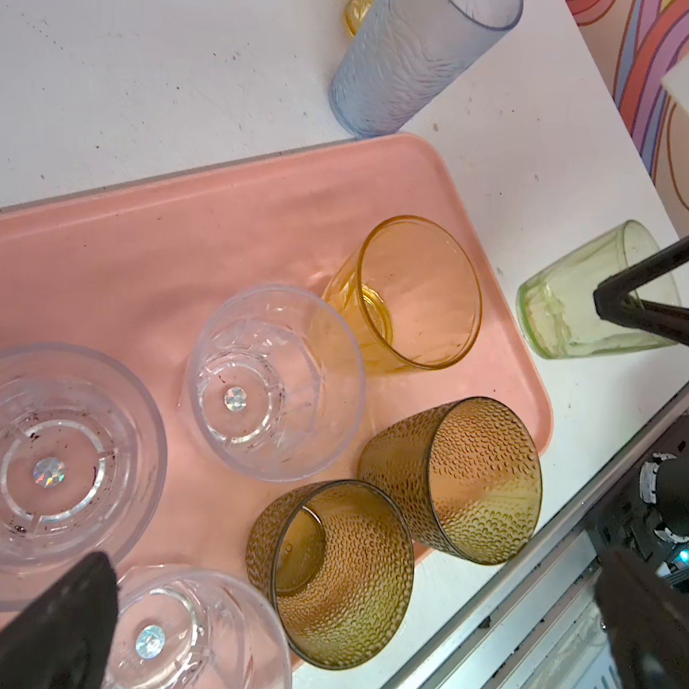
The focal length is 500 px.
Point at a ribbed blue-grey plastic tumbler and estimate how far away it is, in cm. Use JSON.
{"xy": [449, 1], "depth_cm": 28.3}
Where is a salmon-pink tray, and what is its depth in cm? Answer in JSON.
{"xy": [109, 273], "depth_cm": 28.3}
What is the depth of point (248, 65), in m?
0.374
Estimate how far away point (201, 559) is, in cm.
26.6
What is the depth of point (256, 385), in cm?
30.2
